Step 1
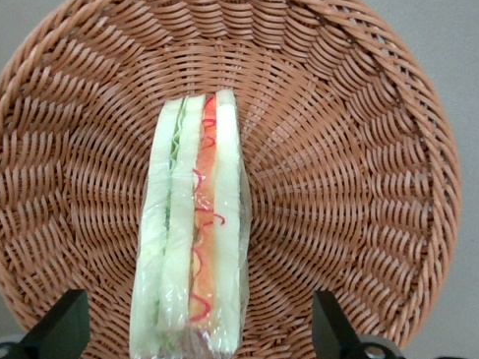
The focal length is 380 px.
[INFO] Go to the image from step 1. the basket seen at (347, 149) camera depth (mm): 257
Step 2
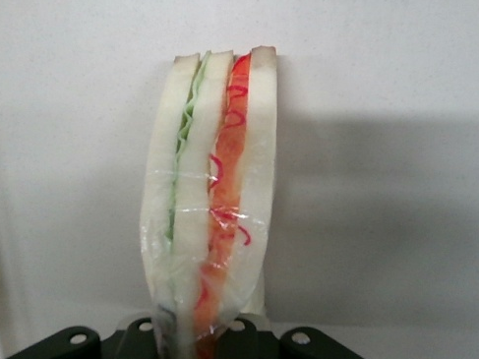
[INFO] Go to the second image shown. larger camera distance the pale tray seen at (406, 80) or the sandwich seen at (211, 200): pale tray
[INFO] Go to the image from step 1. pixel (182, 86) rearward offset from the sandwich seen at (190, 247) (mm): 74
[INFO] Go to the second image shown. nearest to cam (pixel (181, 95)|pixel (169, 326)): pixel (169, 326)
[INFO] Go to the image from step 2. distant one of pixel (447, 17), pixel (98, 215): pixel (98, 215)
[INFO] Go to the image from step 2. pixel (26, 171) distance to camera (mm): 216
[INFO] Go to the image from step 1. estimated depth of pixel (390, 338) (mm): 234
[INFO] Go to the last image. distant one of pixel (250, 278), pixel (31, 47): pixel (31, 47)
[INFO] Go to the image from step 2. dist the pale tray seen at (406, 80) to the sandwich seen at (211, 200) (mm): 116
